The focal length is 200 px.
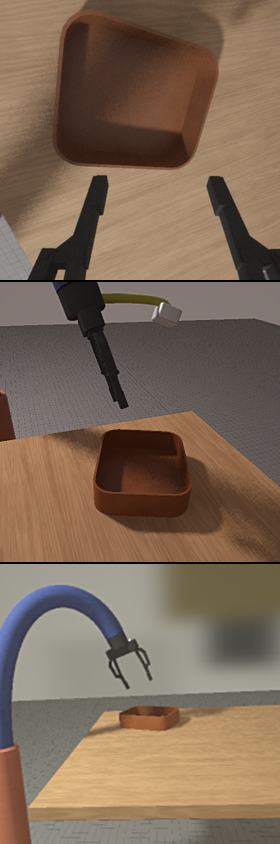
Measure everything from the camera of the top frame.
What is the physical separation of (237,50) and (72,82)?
0.804ft

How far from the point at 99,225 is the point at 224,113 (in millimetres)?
277

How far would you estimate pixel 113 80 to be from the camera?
0.250 m

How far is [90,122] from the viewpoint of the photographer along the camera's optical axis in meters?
0.259

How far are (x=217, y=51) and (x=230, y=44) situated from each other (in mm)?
23

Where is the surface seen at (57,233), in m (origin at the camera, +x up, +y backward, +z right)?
(-0.142, -0.300, -0.126)

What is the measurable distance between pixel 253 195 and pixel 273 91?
224 millimetres

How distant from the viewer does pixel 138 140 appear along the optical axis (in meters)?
0.288

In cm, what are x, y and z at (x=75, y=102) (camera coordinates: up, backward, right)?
(4.7, -24.5, -7.9)

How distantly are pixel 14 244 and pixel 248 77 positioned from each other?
1.232 m

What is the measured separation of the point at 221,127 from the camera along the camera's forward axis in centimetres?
33.1

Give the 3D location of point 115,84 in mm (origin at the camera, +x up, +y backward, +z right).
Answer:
(71, -253, -31)

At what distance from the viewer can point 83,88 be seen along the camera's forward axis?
24.3cm

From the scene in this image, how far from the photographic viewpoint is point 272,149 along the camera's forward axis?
0.389 metres

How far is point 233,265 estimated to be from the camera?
0.485 meters

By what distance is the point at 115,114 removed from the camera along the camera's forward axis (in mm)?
265

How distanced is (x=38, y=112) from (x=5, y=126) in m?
0.039

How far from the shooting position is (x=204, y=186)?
0.364 metres
